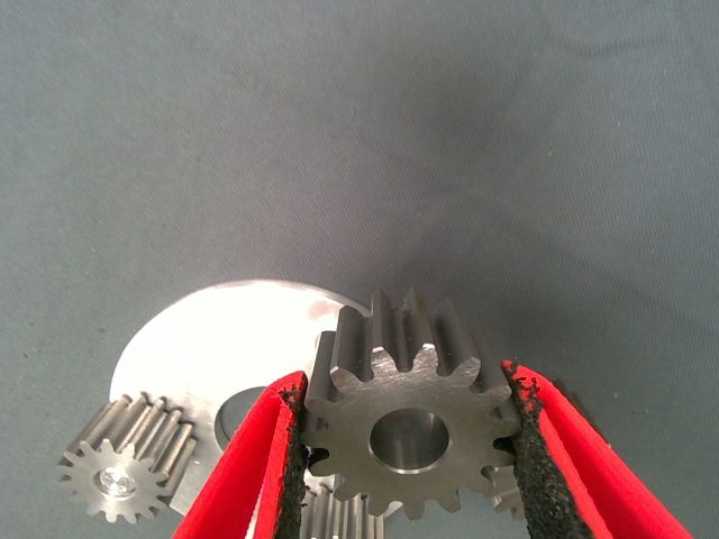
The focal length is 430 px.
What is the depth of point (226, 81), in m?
0.137
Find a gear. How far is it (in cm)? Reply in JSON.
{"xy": [408, 418], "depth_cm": 8.9}
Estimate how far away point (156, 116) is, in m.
0.141
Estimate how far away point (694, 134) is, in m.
0.143
